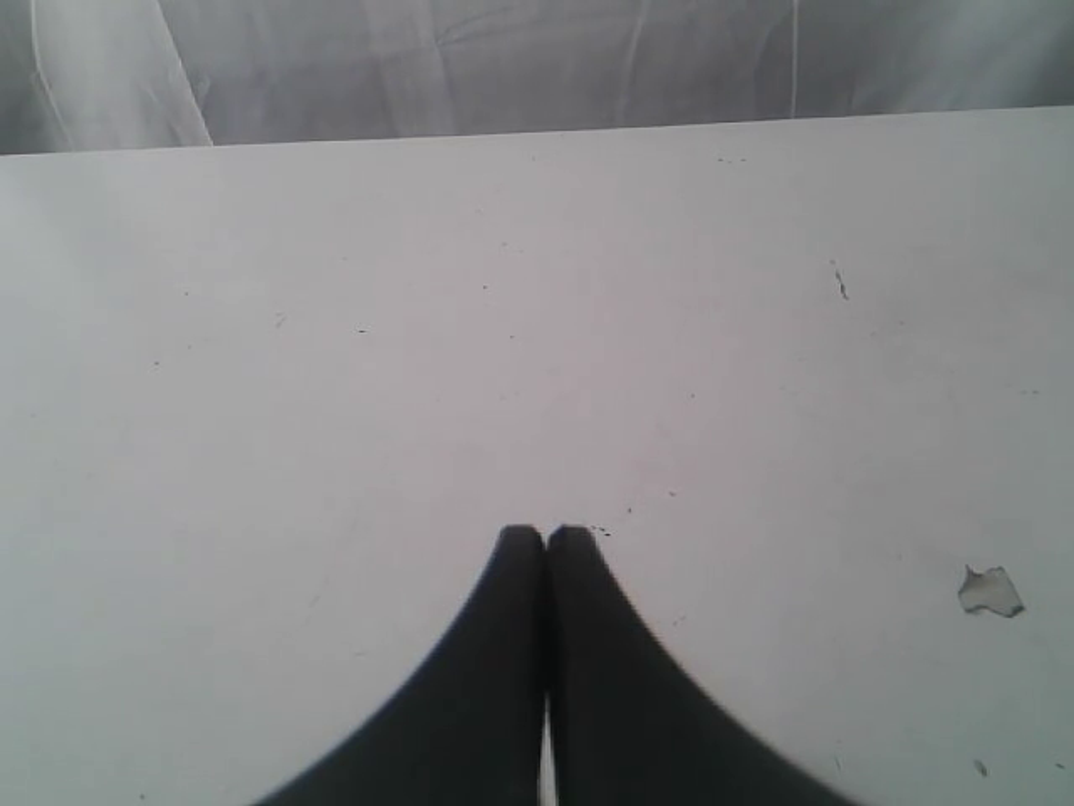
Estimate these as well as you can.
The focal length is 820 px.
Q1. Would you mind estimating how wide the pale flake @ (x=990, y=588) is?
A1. About 20 millimetres.

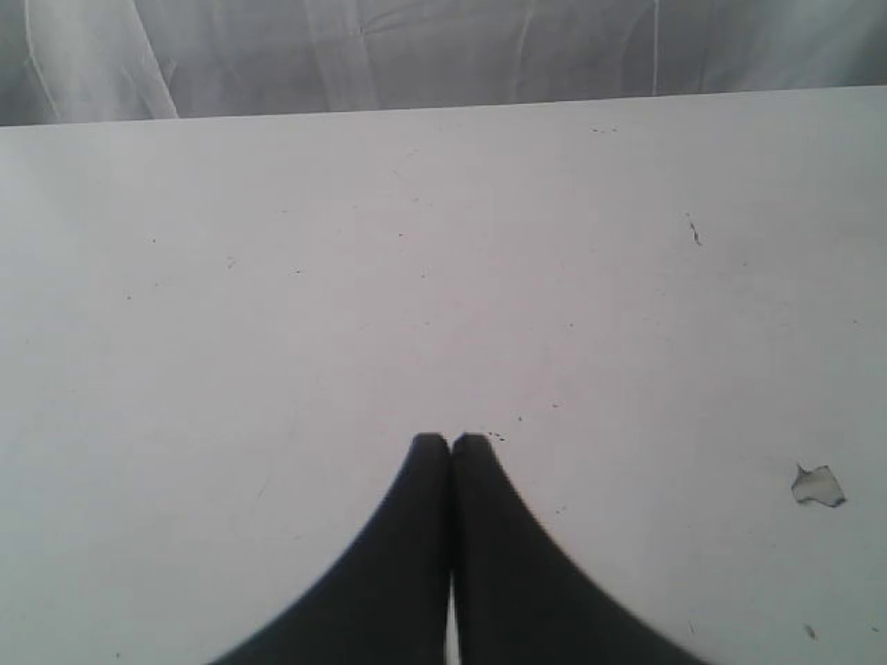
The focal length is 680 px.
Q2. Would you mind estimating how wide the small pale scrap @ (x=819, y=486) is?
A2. About 20 millimetres.

